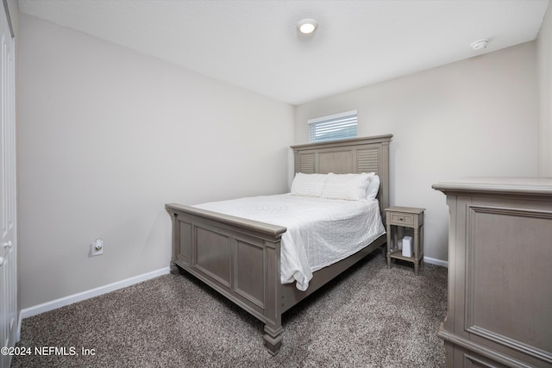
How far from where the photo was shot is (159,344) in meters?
1.49

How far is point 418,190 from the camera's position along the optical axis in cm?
285

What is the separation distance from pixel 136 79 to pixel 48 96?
2.38 feet

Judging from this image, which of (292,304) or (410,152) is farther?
(410,152)

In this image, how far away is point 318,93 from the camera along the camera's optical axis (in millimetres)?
3572

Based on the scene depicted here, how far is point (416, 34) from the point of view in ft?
6.77

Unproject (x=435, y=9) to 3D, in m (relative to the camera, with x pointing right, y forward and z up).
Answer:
(1.23, 1.75, 1.35)

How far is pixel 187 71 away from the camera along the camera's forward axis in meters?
2.72

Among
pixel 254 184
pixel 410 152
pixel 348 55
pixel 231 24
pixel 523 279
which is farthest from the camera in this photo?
pixel 254 184

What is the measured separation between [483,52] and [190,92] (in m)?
3.23

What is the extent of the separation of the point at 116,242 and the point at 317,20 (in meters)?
2.74

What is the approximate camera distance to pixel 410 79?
2.90 metres

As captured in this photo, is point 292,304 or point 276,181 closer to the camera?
point 292,304

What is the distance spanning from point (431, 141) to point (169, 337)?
10.7ft

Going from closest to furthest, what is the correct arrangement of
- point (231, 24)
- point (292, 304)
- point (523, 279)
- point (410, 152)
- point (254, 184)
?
1. point (523, 279)
2. point (292, 304)
3. point (231, 24)
4. point (410, 152)
5. point (254, 184)

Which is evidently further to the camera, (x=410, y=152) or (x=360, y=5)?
(x=410, y=152)

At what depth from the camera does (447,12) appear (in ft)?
5.88

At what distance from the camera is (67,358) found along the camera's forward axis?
139 centimetres

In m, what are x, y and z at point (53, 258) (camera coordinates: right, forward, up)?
(-1.87, 1.92, -0.63)

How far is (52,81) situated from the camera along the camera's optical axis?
6.23 feet

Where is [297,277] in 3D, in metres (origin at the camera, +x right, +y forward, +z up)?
(0.15, 1.51, -0.62)

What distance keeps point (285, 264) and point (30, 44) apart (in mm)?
2620

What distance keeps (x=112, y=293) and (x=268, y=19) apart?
9.24ft
